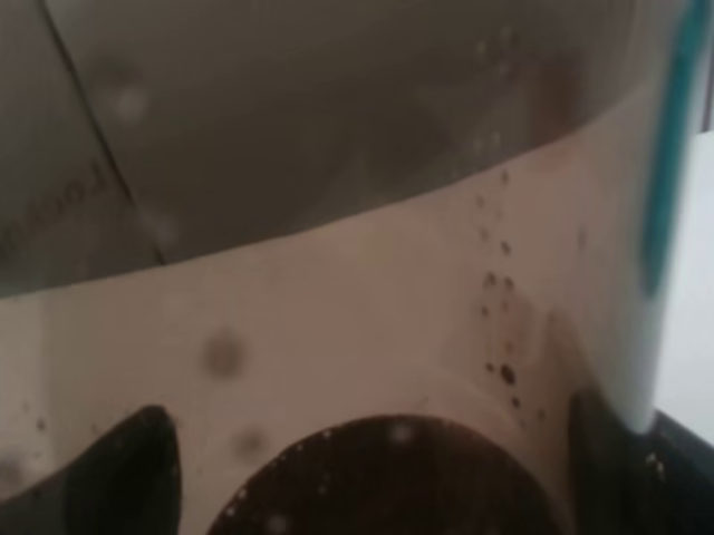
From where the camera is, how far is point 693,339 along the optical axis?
0.223m

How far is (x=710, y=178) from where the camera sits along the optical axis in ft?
0.945

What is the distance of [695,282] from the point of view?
24.3 cm

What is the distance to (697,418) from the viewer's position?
19.7 centimetres

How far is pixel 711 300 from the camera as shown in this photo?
0.235m

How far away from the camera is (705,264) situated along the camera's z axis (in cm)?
25.0

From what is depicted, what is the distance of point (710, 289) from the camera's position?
0.239 meters
